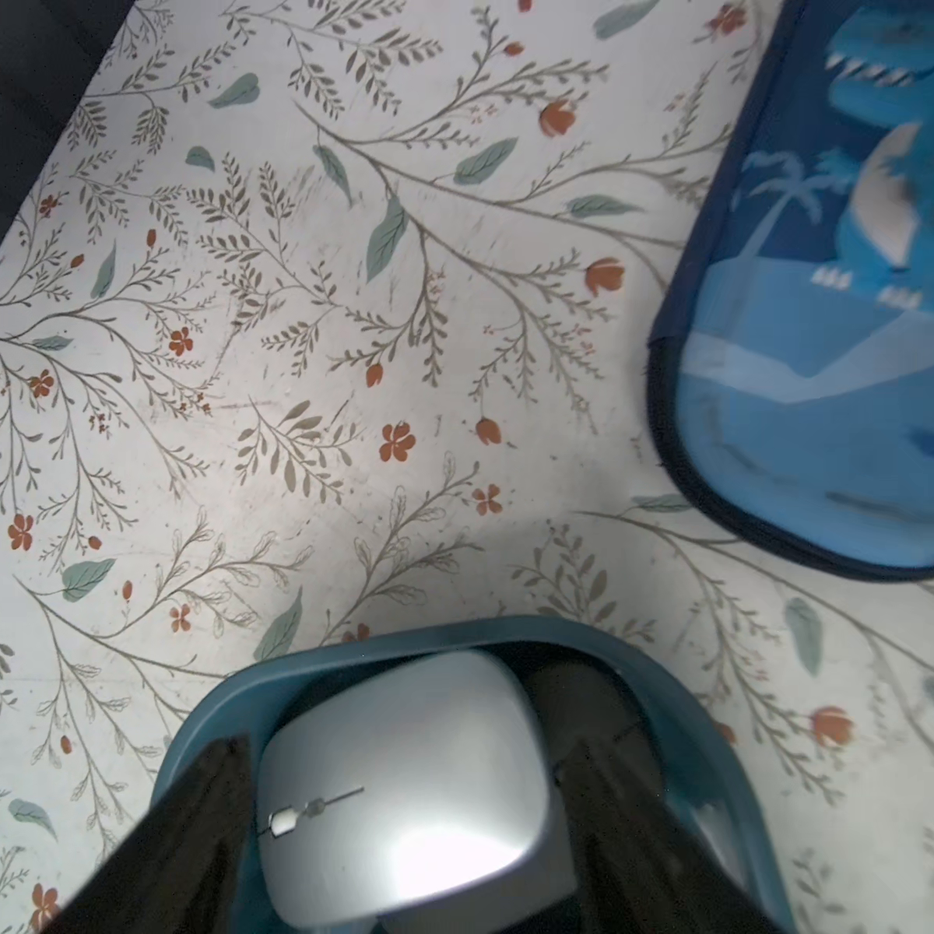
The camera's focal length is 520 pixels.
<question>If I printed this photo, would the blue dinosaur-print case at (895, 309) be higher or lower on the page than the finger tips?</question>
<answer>The blue dinosaur-print case at (895, 309) is higher in the photo.</answer>
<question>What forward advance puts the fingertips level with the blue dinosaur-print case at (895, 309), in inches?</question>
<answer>3.6 in in the pointing direction.</answer>
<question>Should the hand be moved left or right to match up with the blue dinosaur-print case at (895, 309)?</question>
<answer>Pretty sure it's right.</answer>
